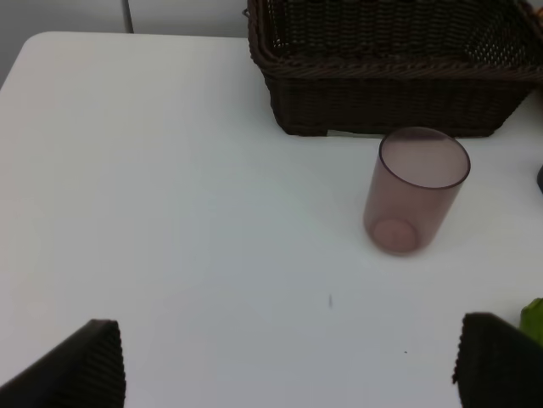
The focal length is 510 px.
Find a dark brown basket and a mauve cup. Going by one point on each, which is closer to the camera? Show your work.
Dark brown basket: pixel (382, 68), depth ≈ 45.7 cm
Mauve cup: pixel (416, 190), depth ≈ 37.6 cm
Comparison: 37.6 < 45.7
Closer: mauve cup
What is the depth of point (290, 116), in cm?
51.2
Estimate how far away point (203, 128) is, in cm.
53.9
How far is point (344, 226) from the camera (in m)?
0.464
